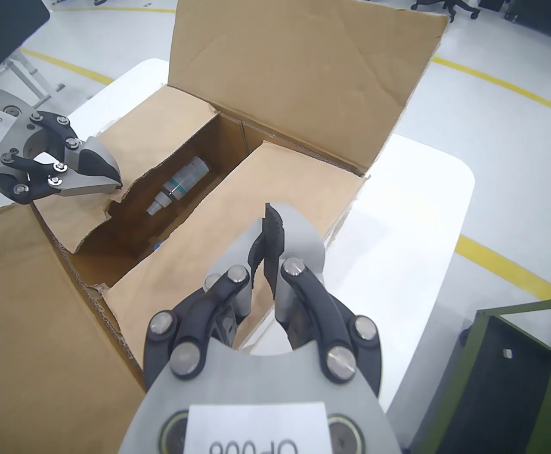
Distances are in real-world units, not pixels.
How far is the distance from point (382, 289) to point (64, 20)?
6.069 meters

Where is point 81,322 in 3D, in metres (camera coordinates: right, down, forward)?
(-0.143, 0.078, 0.156)

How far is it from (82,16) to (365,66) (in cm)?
550.0

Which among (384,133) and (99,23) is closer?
(384,133)

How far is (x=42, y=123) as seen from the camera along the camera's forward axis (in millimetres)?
162

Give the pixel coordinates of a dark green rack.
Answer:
(494, 365)

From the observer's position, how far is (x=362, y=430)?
0.047 m

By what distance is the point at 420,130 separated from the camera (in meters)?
1.169

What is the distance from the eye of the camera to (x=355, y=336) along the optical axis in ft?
0.214

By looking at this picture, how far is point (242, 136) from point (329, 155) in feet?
0.406

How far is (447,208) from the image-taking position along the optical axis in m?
0.321

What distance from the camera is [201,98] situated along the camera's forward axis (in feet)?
0.882

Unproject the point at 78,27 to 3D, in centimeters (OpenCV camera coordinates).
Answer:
(-285.4, -302.6, 284.1)

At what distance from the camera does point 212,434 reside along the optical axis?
46 millimetres

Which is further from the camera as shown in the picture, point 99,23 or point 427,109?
point 99,23

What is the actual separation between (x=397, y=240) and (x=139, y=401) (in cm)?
35.2

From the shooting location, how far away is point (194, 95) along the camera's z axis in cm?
27.4

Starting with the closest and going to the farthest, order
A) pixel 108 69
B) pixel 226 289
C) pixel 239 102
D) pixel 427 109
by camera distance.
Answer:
pixel 226 289 < pixel 239 102 < pixel 427 109 < pixel 108 69
